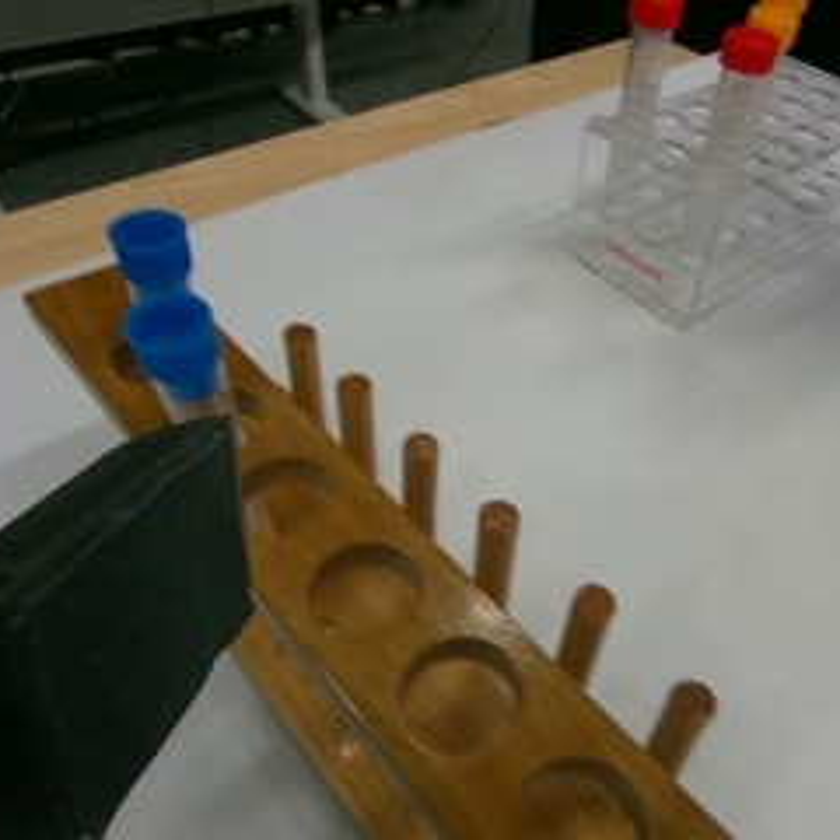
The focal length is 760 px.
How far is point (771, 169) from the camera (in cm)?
33.6
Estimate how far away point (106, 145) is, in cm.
163.4
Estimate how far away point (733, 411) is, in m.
0.324
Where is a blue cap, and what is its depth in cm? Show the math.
Location: (145, 236)
Edge pixels: (118, 258), (186, 243)
Apparent size = √((186 - 118)² + (258 - 243)²) = 70 px
Actual size ≈ 1.4 cm
Depth = focal length × actual size / apparent size = 760 × 1.4 / 70 = 15.2 cm
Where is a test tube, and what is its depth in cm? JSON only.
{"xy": [656, 40], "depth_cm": 31.1}
